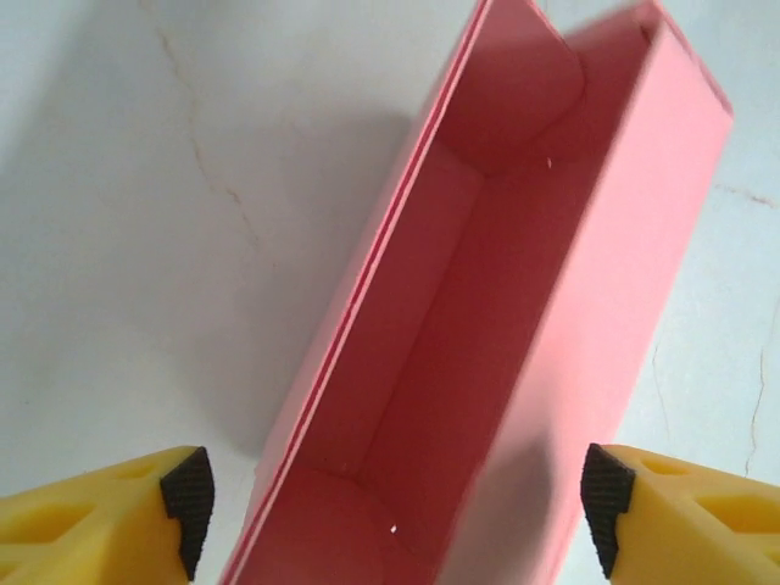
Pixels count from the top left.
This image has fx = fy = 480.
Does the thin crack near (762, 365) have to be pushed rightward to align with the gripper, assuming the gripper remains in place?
no
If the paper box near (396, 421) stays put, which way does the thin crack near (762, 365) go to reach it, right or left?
left
